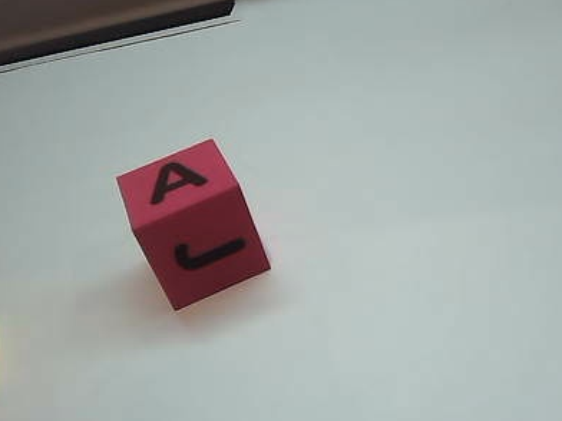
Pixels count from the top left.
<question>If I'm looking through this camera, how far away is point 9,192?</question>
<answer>44.8 centimetres</answer>
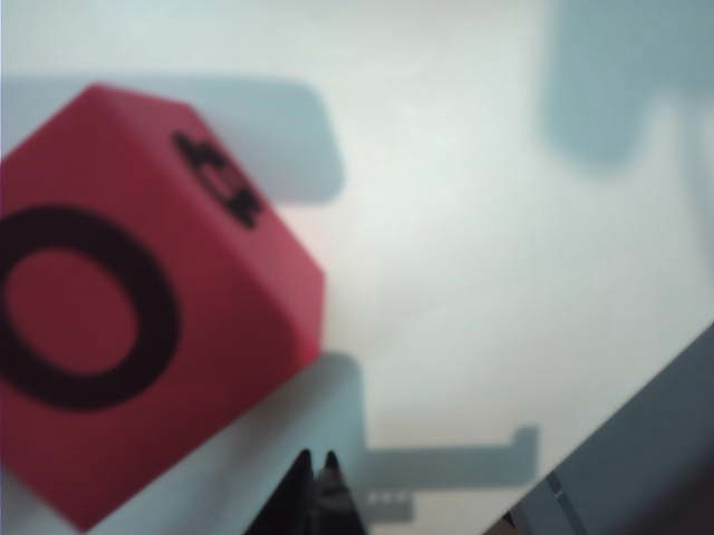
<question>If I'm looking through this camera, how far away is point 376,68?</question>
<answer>12.7 centimetres</answer>
